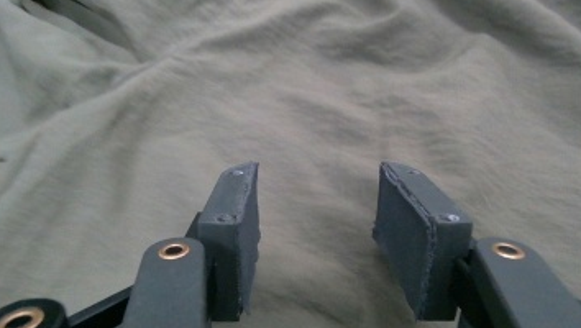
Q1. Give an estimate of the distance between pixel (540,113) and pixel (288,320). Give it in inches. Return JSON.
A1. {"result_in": 6.1}

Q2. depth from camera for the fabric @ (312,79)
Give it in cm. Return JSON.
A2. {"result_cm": 21.0}

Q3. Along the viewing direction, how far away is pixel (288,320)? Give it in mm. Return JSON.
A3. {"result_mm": 147}

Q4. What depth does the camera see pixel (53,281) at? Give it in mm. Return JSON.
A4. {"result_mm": 167}

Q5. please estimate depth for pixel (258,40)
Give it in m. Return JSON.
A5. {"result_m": 0.224}

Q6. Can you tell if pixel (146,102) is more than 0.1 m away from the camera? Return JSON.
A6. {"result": true}

